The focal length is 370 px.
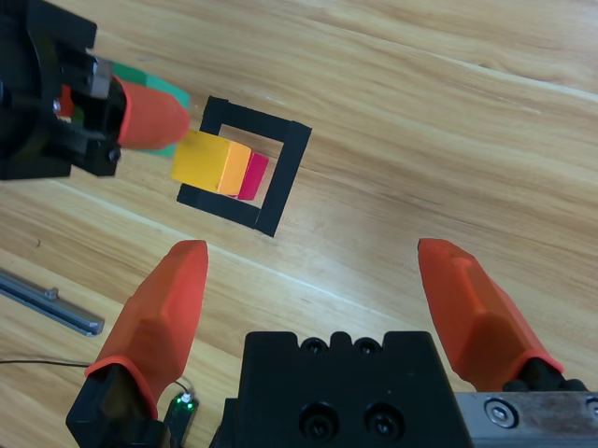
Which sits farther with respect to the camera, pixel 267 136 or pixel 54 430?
pixel 54 430

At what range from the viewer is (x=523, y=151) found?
0.941 feet

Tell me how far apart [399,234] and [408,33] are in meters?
0.167

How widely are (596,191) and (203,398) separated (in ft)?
1.252

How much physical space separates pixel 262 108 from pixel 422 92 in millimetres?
138

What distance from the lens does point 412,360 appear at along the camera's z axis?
78 millimetres

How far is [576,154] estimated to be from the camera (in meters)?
0.280

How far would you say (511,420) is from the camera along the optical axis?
73 mm

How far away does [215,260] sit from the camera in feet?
1.128

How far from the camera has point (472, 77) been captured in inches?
11.49

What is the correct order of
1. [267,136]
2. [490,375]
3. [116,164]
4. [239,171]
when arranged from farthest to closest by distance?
[267,136] → [239,171] → [116,164] → [490,375]

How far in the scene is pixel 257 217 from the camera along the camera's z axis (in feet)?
1.095

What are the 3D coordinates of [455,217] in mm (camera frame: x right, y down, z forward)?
(129, -12, 300)

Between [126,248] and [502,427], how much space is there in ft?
1.183

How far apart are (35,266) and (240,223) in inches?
9.28

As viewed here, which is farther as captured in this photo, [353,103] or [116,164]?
[353,103]

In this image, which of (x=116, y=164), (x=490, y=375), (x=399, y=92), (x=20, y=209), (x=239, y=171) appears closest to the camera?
(x=490, y=375)

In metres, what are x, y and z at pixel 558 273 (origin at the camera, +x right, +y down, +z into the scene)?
(0.205, 0.033, 0.286)

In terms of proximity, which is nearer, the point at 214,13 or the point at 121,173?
the point at 214,13

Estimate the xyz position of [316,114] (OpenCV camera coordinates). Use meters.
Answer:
(0.015, -0.102, 0.319)

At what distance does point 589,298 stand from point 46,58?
1.207 ft

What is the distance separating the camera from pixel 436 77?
29.7 centimetres

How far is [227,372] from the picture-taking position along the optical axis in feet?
1.137
